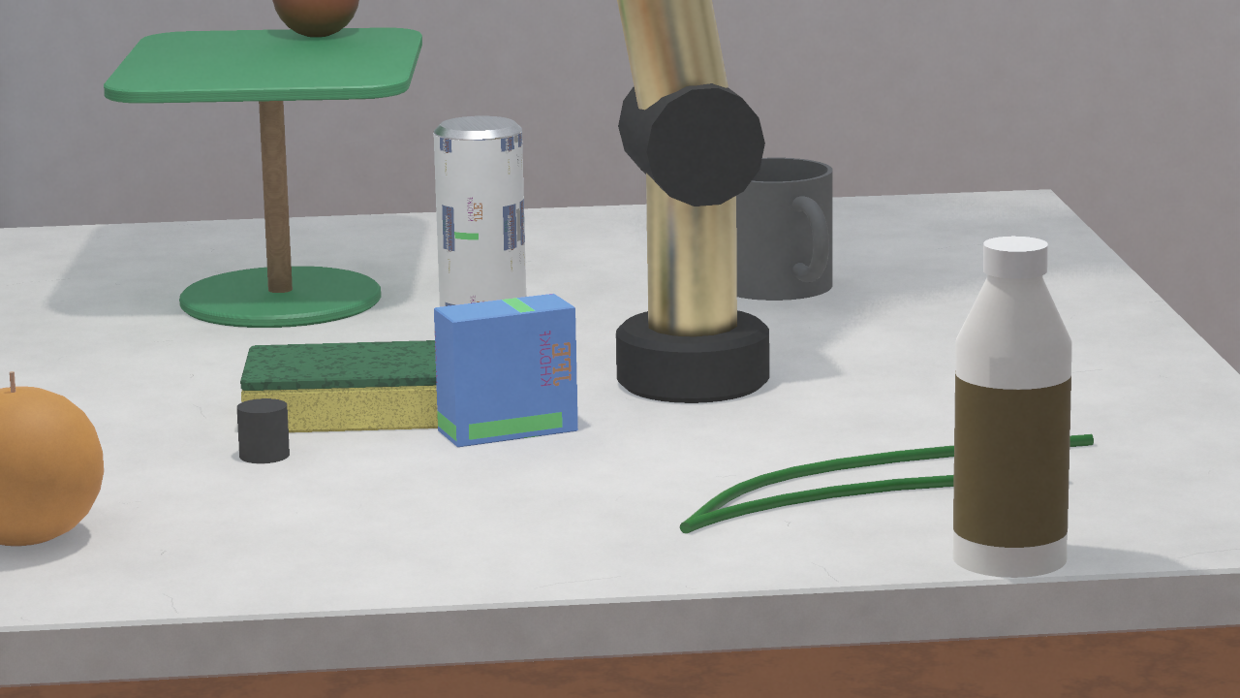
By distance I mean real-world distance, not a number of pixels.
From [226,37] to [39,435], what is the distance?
56.6 centimetres

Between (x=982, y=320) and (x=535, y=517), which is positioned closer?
(x=982, y=320)

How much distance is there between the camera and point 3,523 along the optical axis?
1.47 meters

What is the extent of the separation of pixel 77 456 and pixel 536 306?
289 mm

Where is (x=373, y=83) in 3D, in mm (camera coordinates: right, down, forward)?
(-147, -158, 1816)

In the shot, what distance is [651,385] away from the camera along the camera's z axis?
1.72m

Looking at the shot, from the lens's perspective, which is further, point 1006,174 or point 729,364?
point 1006,174

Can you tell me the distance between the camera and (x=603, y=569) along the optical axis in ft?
4.78

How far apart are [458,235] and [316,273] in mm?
200

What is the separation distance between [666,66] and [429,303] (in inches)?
12.74

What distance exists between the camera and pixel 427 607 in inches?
55.66

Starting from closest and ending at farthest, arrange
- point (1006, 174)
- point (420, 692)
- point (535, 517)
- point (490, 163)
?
point (535, 517) → point (490, 163) → point (420, 692) → point (1006, 174)

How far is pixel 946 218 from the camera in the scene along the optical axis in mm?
2140

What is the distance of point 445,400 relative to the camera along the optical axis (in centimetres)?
165.6

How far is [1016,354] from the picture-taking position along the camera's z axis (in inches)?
55.44

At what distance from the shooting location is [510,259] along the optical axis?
182.4 centimetres

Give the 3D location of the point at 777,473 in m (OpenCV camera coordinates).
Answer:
(0.082, 0.065, 1.577)
